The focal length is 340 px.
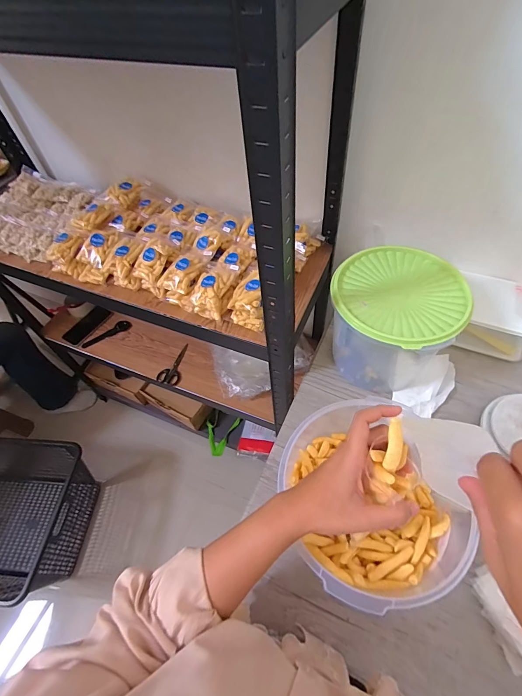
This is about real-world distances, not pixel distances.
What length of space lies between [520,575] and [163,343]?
1077 millimetres

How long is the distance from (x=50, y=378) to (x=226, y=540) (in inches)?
55.92

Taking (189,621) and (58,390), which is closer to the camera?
(189,621)

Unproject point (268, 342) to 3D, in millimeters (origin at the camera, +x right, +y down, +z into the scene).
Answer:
(13, -10, 588)

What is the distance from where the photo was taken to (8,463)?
1450mm

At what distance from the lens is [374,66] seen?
50.2cm

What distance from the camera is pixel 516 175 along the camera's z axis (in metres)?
0.54

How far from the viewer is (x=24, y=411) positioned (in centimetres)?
156.5

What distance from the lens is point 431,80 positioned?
0.51m

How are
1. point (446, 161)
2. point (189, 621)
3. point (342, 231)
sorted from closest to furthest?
point (189, 621)
point (446, 161)
point (342, 231)

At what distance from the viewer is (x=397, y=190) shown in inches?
24.95

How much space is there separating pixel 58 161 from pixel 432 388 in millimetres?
1139

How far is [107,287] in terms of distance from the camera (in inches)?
29.06

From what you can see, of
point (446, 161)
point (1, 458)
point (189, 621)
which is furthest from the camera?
point (1, 458)

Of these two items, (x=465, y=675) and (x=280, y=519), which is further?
(x=465, y=675)

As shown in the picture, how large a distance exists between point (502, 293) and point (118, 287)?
0.77m

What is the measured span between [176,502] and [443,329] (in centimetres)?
112.3

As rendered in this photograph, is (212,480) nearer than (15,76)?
No

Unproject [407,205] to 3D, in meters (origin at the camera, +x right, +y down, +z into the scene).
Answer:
(0.279, -0.271, 0.645)

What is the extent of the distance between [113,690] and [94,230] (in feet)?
2.47

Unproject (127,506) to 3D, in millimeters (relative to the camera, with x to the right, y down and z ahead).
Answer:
(-544, 647, 1386)

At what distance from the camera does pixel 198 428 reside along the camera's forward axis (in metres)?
1.31

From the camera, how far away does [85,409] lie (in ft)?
5.27
